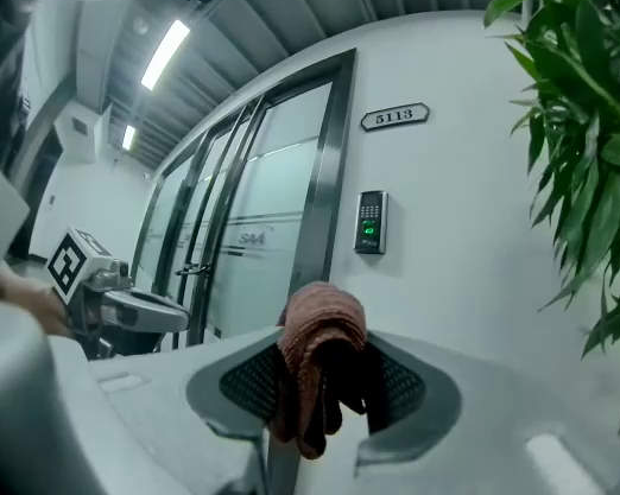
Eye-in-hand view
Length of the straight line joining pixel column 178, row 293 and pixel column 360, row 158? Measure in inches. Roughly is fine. 51 in
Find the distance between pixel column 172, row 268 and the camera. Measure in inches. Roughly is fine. 56 in
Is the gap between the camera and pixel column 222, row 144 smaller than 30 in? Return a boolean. false
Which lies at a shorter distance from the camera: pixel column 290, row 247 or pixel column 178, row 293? pixel column 290, row 247
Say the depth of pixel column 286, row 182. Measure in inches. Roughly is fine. 33 in
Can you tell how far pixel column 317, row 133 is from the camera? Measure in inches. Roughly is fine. 32 in
